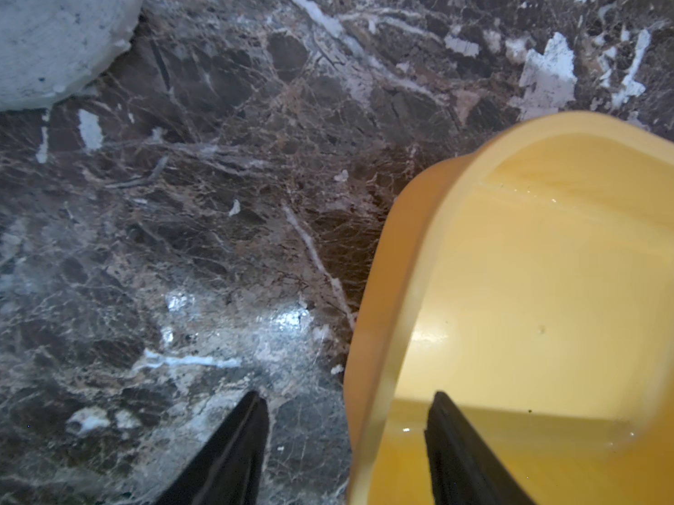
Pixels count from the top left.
finger alignment to the white disc seen at <13, 32>: left 4.3 inches, up 3.9 inches
fingertips to the white disc seen at <13, 32> along approach axis: 2.1 inches
